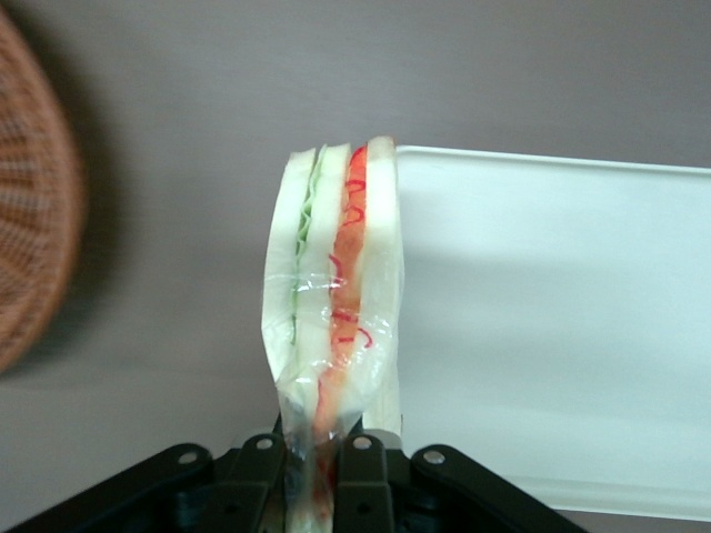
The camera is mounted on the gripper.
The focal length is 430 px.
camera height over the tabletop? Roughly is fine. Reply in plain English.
It's 30 cm up.
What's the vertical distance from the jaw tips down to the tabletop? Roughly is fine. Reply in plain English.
I'd estimate 15 cm.
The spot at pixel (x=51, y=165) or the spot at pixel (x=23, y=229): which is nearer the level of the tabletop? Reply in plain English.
The spot at pixel (x=23, y=229) is lower.
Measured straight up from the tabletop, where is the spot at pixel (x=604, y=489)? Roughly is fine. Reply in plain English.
Its height is 0 cm.
